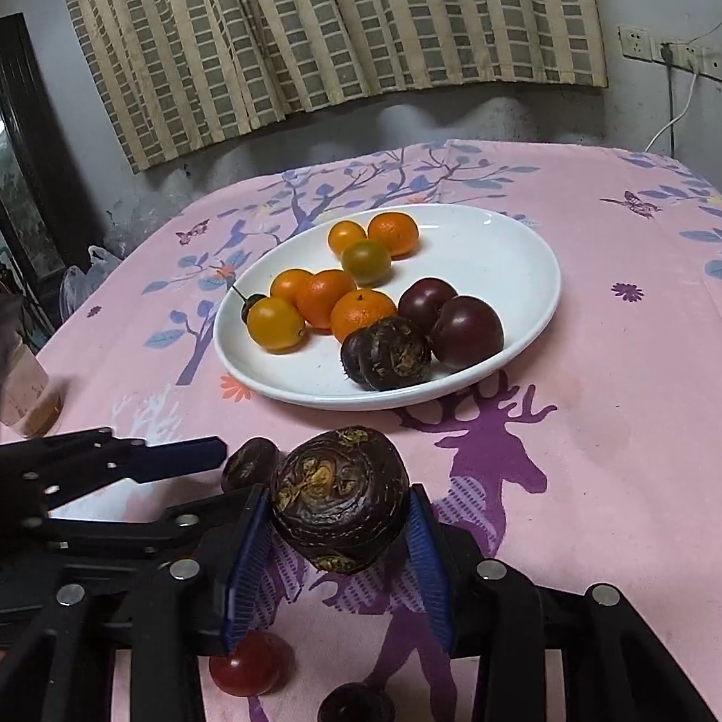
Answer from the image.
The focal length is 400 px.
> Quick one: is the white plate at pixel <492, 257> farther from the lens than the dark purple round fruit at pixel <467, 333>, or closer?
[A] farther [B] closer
[A]
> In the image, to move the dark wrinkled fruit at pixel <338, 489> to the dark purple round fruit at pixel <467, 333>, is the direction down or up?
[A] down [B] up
[B]
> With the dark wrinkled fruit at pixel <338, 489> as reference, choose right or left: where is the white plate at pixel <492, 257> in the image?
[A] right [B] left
[A]
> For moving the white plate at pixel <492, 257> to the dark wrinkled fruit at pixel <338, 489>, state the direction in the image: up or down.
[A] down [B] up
[A]
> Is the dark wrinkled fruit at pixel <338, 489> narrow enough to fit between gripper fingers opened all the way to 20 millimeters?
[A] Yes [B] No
[B]
